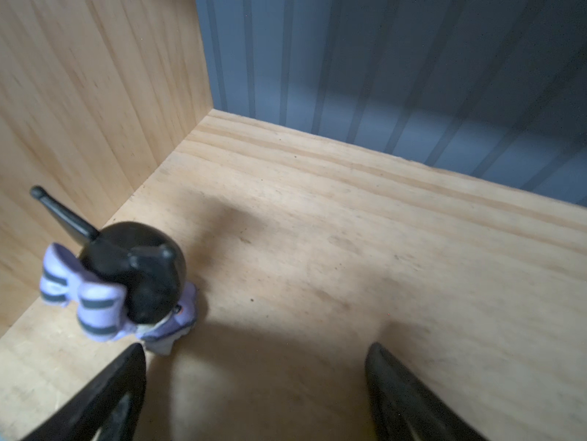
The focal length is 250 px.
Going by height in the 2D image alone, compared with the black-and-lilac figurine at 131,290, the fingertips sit lower.
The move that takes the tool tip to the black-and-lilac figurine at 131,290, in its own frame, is 4 cm to the left, 4 cm up and 1 cm back.
